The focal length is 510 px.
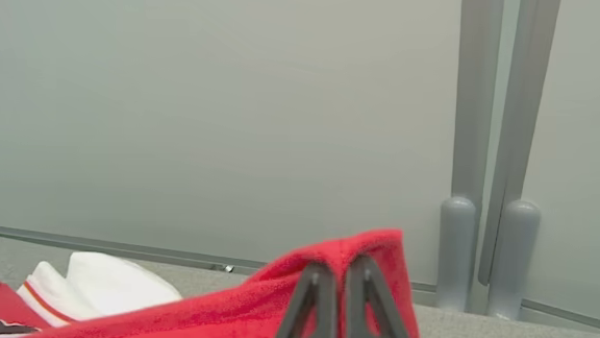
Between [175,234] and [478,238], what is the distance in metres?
0.427

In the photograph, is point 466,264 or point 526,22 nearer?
point 526,22

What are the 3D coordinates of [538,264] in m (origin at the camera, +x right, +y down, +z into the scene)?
(0.278, 0.111, 0.579)

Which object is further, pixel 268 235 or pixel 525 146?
pixel 268 235

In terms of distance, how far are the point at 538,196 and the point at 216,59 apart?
368 millimetres

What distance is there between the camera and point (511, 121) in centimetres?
49.4

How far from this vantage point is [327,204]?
0.630m

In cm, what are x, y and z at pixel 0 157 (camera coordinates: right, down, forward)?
(-44.6, -1.6, 78.6)

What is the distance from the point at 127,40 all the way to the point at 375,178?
1.026 ft

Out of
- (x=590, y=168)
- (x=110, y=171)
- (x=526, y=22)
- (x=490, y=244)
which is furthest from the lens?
(x=110, y=171)

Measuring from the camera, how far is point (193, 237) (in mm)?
752

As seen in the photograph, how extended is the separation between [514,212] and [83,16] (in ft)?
1.684

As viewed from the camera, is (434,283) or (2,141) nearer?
(434,283)

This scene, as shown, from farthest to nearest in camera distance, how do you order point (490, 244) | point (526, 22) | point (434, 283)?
point (434, 283), point (490, 244), point (526, 22)

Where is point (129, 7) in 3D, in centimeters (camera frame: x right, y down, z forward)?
(-17.7, -16.6, 56.5)

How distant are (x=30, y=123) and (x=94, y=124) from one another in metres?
0.108

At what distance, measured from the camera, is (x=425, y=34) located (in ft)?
1.560

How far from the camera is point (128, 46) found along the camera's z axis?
0.593 m

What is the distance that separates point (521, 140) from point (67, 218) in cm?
67.9

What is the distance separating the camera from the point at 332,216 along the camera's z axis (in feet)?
2.091

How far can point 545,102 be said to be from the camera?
0.472m

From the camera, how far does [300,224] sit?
26.16 inches

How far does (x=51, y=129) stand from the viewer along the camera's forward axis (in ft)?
2.345
